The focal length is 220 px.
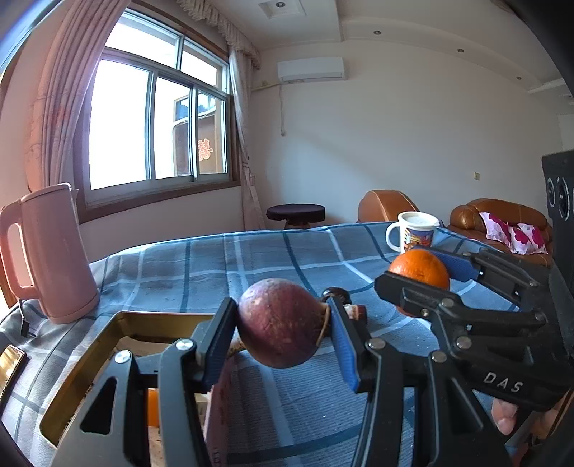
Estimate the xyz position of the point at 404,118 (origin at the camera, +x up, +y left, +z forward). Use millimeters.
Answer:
(1461, -1424, 1912)

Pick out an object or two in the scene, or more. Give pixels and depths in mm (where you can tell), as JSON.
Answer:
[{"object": "blue checked cloth", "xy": [251, 258], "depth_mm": 418}, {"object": "pink kettle", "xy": [53, 251]}, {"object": "dark purple fruit", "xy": [280, 323], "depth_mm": 95}, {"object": "gold-rimmed box", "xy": [107, 330], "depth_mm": 178}]

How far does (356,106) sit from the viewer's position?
202.9cm

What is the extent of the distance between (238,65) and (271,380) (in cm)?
261.9

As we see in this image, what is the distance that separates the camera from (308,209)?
2144 millimetres

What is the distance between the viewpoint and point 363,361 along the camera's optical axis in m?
0.069

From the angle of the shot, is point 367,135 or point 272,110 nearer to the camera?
point 367,135

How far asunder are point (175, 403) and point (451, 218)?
2869mm

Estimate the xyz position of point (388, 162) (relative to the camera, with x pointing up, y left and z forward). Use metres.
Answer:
(0.940, -1.219, 2.142)

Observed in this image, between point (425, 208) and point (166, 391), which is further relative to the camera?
point (425, 208)

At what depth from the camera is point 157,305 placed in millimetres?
305

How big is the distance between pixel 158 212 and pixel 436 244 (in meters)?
1.481

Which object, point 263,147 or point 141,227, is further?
point 263,147

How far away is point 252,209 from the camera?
2.451 meters

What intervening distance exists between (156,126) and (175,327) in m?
1.606

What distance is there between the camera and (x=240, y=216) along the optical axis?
2435 millimetres

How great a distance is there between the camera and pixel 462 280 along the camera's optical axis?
0.115m

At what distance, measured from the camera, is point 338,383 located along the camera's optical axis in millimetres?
173
